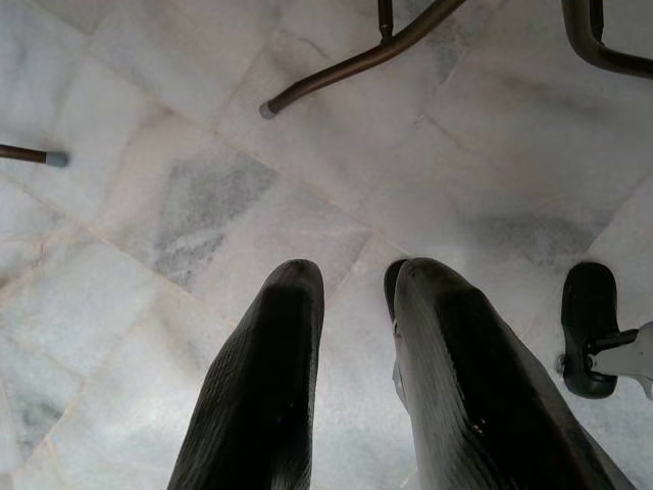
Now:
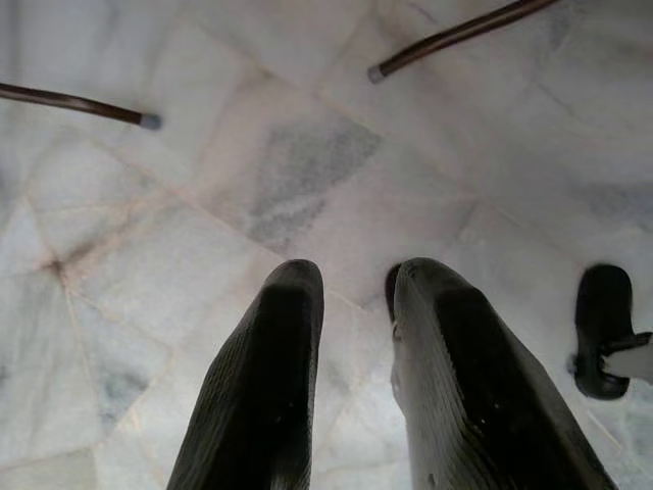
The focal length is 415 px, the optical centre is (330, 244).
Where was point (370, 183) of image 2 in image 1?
[266, 217]
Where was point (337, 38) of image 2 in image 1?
[233, 74]
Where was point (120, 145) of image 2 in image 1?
[32, 181]
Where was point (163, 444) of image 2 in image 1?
[78, 470]
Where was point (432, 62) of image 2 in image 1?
[323, 97]
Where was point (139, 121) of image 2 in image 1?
[44, 161]
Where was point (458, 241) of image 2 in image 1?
[350, 273]
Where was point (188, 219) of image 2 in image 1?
[96, 254]
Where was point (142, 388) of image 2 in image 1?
[57, 416]
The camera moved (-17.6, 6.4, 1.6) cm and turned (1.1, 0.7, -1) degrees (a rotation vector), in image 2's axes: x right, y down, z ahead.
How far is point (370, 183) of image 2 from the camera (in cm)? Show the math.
In image 1: (266, 217)
Lens distortion: small
Without the rotation = (266, 217) rotated by (-1.1, -0.7, 1) degrees = (261, 224)
Shift in x = 261 - 370 = -109 px
Pixels from centre = 261 - 330 = -69 px
Depth = (focal length × move right - pixels from centre × move ahead) / shift = (415 × (-17.6) - (-69) × 1.6) / (-109) = (-7304 - (-110.4)) / (-109) = -7193.6 / (-109) = 66.0 cm
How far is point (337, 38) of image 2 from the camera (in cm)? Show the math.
In image 1: (233, 74)
Lens distortion: small
Without the rotation = (233, 74) rotated by (-1.1, -0.7, 1) degrees = (231, 81)
Shift in x = 231 - 337 = -106 px
Pixels from centre = 231 - 330 = -99 px
Depth = (focal length × move right - pixels from centre × move ahead) / shift = (415 × (-17.6) - (-99) × 1.6) / (-106) = (-7304 - (-158.4)) / (-106) = -7145.6 / (-106) = 67.4 cm
